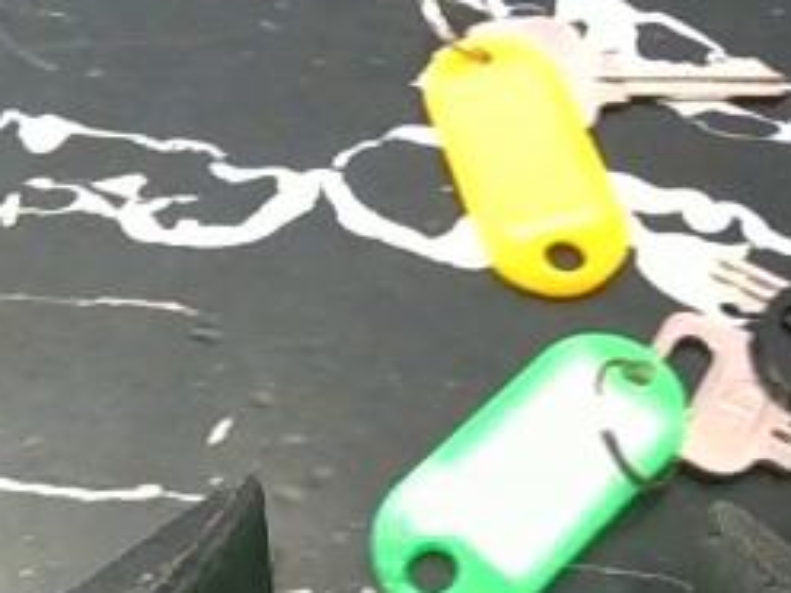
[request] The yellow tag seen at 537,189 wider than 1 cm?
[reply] yep
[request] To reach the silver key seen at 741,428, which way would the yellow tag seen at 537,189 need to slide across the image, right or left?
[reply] right
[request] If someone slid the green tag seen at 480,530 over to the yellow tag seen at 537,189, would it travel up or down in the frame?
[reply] up
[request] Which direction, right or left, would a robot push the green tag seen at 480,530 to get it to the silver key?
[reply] right
